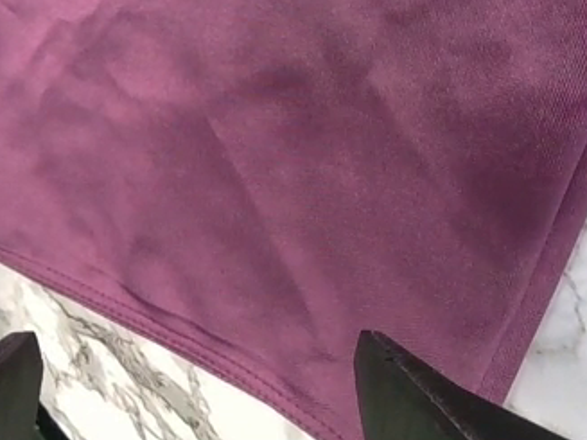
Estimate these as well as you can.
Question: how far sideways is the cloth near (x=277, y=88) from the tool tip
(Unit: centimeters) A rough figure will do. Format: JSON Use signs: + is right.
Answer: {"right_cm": 2}

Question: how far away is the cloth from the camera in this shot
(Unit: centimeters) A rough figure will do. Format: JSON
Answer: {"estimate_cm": 19}

